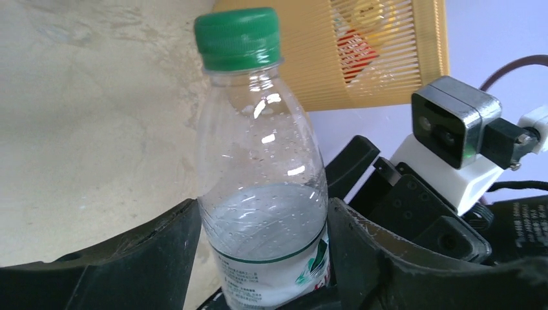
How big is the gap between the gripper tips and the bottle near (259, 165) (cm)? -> 3.9 cm in a straight line.
